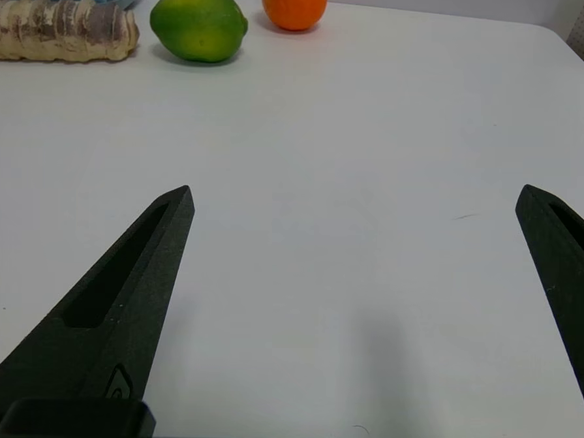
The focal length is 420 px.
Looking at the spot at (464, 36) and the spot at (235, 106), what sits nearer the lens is the spot at (235, 106).
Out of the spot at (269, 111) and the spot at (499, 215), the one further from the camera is the spot at (269, 111).
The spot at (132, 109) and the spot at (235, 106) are 0.083 m apart.
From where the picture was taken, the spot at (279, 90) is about 0.382 m away.
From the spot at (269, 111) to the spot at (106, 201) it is 0.152 m.
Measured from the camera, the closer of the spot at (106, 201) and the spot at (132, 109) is the spot at (106, 201).
